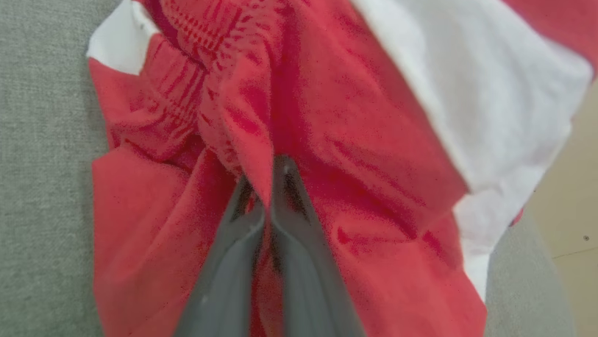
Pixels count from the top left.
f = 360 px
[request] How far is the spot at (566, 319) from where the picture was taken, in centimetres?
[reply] 45.0 cm
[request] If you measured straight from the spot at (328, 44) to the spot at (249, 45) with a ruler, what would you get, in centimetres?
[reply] 2.1 cm
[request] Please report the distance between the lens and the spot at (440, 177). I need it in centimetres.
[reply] 10.0 cm
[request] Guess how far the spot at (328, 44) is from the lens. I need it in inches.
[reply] 3.7 in
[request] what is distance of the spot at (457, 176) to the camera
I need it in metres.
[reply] 0.100 m
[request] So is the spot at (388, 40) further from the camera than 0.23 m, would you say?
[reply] no
